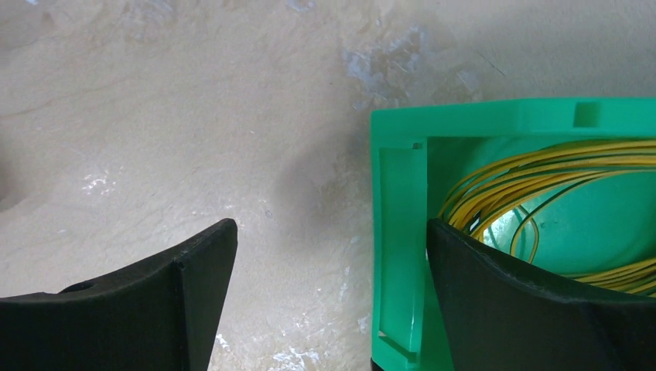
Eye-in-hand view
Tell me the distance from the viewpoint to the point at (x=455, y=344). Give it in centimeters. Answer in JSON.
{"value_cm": 11.5}
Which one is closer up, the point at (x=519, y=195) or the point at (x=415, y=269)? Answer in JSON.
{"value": "point at (x=415, y=269)"}
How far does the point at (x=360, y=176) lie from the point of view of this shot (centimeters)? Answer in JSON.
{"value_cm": 17.8}
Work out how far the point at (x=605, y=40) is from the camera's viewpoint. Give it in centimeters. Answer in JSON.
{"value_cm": 15.8}
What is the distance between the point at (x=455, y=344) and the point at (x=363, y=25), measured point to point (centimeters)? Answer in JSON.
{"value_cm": 14.4}
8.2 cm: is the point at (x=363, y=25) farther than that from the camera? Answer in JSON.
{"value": true}
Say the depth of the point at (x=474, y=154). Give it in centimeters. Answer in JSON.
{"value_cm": 16.7}
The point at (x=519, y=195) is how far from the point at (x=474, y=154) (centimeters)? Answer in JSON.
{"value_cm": 2.9}
